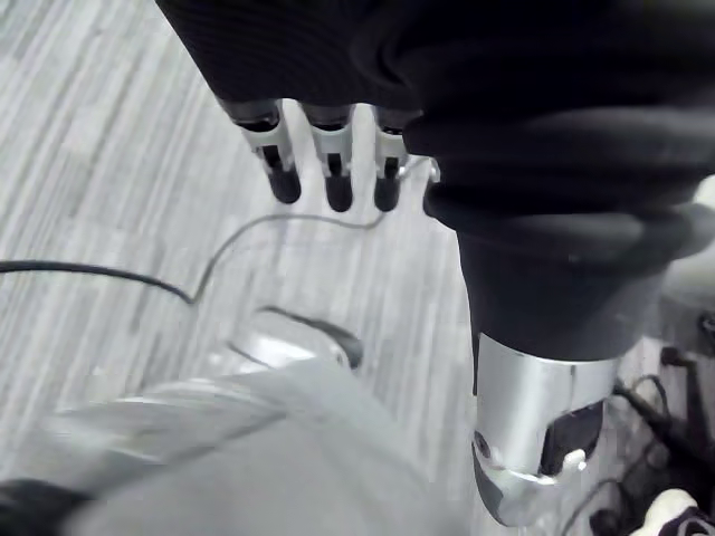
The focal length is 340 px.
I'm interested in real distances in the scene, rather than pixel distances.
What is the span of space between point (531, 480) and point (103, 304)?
606 mm

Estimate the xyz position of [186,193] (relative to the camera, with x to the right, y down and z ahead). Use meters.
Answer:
(-0.313, -0.148, 0.584)

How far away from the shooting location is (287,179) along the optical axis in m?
0.16

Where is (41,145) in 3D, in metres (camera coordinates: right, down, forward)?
(-0.490, -0.202, 0.506)

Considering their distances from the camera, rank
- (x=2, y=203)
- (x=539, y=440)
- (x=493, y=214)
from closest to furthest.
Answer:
(x=493, y=214)
(x=539, y=440)
(x=2, y=203)

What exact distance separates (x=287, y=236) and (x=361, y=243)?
15.5cm

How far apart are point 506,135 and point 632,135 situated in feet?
0.05

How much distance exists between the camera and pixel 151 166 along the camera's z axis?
566 mm

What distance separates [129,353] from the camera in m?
0.52

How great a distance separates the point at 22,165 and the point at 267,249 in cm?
36.5

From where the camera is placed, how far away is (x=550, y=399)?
3.31 inches

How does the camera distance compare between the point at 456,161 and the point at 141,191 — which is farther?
the point at 141,191

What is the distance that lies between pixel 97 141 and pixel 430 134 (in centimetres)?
67.7

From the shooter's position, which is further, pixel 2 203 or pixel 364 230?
pixel 364 230

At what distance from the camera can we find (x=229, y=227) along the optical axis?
0.61 metres

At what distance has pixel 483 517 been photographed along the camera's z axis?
770 mm

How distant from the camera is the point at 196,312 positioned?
0.56 metres

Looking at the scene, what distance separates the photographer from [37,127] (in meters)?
0.51

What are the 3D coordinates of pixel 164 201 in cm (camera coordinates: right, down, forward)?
(-34.0, -13.1, 56.9)

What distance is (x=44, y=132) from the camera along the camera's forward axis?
20.03 inches

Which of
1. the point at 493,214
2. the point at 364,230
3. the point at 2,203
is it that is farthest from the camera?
the point at 364,230

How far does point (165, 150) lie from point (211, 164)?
0.07m

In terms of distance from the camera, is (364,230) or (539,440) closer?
(539,440)
